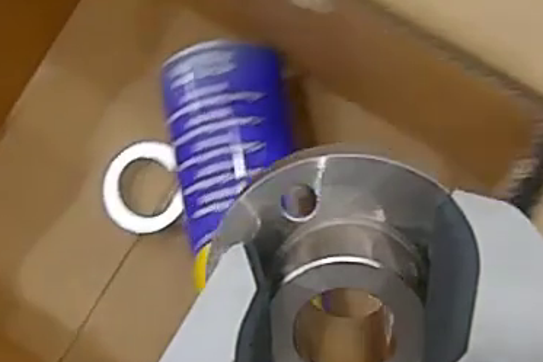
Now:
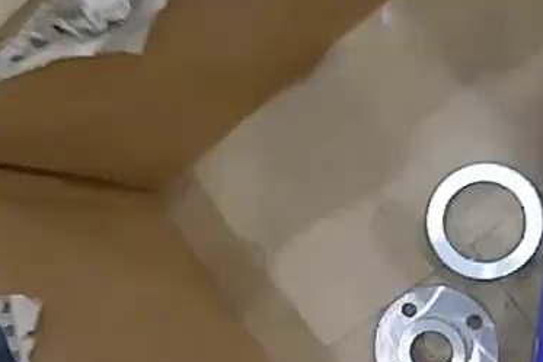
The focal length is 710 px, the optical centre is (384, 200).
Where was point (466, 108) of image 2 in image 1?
[116, 114]
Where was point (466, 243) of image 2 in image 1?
[147, 209]
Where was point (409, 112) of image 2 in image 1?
[80, 133]
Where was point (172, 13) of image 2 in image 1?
out of view
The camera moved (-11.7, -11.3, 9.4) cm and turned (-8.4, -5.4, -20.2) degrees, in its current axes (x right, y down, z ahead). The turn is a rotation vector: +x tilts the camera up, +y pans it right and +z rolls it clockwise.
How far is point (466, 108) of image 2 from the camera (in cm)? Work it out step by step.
Same point in image 1: (116, 114)
Lens distortion: small
Without the rotation = (116, 114) rotated by (8.4, 5.4, 20.2) degrees = (245, -66)
Parallax in x = 245 - 466 = -221 px
Pixels from centre = 245 - 384 = -139 px
Depth = (focal length * move right - pixels from centre * move ahead) / parallax = (710 * (-11.7) - (-139) * 9.4) / (-221) = (-8307 - (-1306.6)) / (-221) = -7000.4 / (-221) = 31.7 cm
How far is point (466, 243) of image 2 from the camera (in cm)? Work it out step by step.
Same point in image 1: (147, 209)
Lens distortion: small
Without the rotation = (147, 209) rotated by (8.4, 5.4, 20.2) degrees = (244, 37)
Parallax in x = 244 - 466 = -222 px
Pixels from centre = 244 - 384 = -140 px
Depth = (focal length * move right - pixels from centre * move ahead) / parallax = (710 * (-11.7) - (-140) * 9.4) / (-222) = (-8307 - (-1316)) / (-222) = -6991 / (-222) = 31.5 cm
